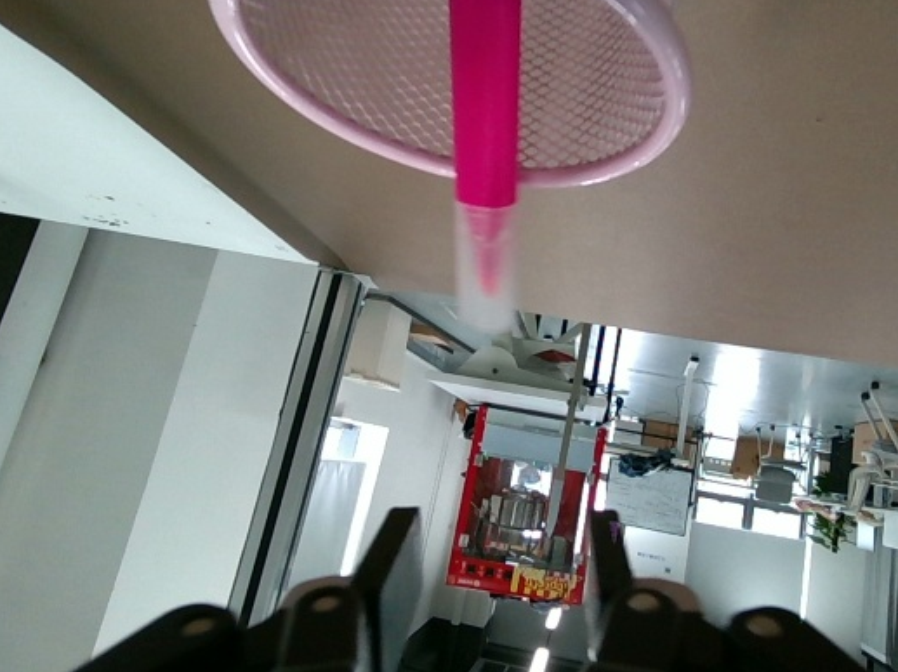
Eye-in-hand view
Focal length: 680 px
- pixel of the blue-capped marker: no blue-capped marker visible
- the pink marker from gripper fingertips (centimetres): 11
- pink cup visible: YES
